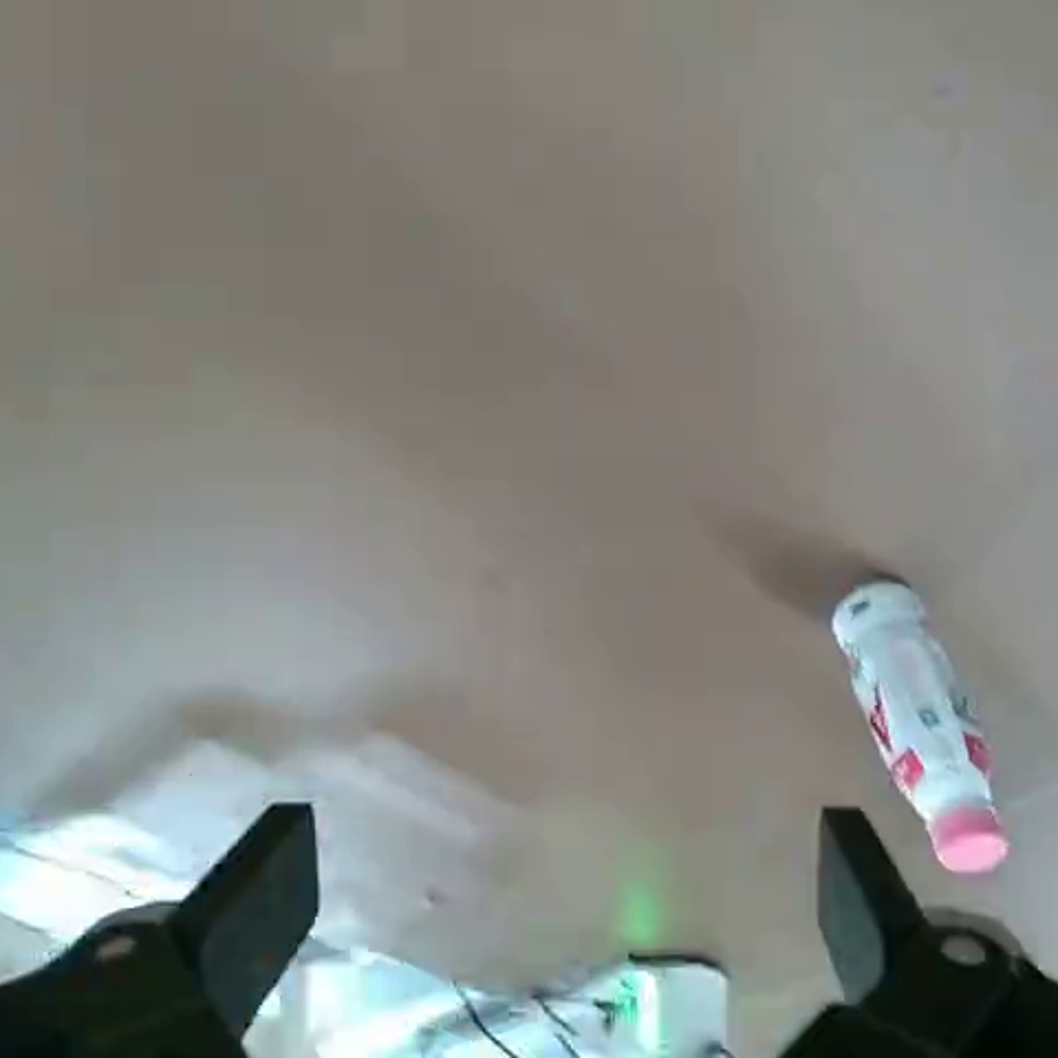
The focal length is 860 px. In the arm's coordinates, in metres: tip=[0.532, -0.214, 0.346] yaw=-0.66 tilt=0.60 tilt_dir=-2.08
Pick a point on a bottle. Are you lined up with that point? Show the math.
Bottle: pixel (915, 726)
Where the gripper would land, going straight down: (540, 181)
Gap right in the picture: about 0.213 m
Gap up in the picture: about -0.303 m
Picture right, in the arm's axes = (cos(yaw), sin(yaw)) = (cos(-0.66), sin(-0.66)) = (0.790, -0.613)
Picture up, in the arm's axes = (-sin(yaw), cos(yaw)) = (0.613, 0.790)
Move = gap right * picture right + gap up * picture up = 0.213 * (0.790, -0.613) + (-0.303) * (0.613, 0.790) = (-0.017, -0.370) m
Target = tip + move = (0.532, -0.214) + (-0.017, -0.370) = (0.515, -0.584) m
Distance to move = sqrt((-0.017)^2 + (-0.370)^2) = 0.370 m
Lined up (within 0.02 m)? 0.370 >= 0.02, so no
